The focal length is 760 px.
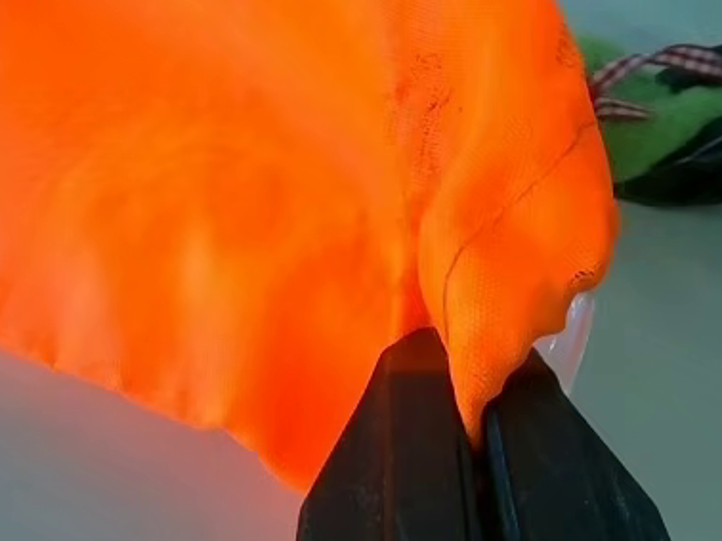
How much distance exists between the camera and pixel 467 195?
0.268ft

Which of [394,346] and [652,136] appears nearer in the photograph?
[394,346]

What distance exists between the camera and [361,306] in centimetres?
11.5

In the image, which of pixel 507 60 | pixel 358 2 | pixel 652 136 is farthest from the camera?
pixel 652 136

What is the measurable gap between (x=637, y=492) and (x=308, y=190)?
0.074 m

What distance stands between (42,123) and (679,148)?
0.496ft

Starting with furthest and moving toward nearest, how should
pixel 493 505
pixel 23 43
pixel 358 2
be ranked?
1. pixel 23 43
2. pixel 358 2
3. pixel 493 505

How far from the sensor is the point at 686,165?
0.635ft

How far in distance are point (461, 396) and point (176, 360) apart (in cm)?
6.2

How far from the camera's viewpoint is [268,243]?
0.121m

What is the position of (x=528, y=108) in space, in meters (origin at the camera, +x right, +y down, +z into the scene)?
(0.019, -0.018, 0.086)

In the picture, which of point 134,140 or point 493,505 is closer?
point 493,505

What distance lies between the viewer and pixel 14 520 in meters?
0.113

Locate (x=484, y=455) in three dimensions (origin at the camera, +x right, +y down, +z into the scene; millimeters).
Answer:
(12, 17, 70)

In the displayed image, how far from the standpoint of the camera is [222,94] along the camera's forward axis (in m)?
0.133

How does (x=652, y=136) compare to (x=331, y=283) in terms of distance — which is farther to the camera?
(x=652, y=136)

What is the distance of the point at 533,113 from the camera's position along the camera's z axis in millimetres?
85

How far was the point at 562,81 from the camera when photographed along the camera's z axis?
3.47 inches

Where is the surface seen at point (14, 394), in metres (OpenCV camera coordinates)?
(-0.058, 0.021, 0.126)

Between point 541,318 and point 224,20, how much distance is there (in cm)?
8.9

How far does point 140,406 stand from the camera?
0.125m
